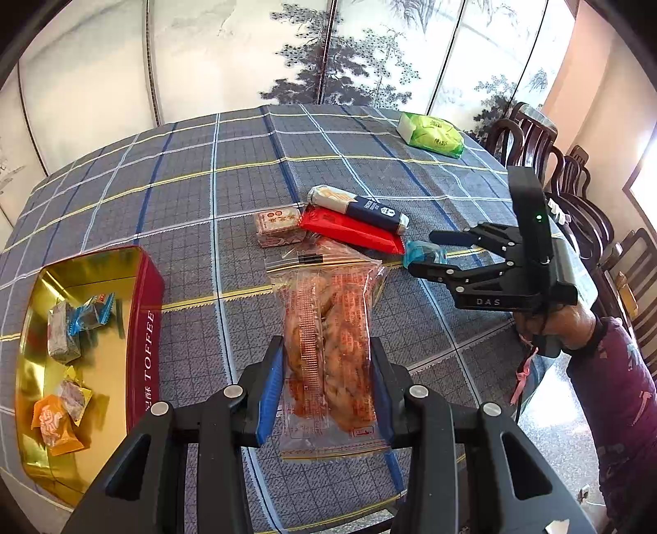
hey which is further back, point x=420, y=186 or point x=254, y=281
point x=420, y=186

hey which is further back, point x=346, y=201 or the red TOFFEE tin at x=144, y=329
point x=346, y=201

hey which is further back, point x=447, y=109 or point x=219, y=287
point x=447, y=109

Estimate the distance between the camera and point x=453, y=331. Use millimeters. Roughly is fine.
approx. 233 millimetres

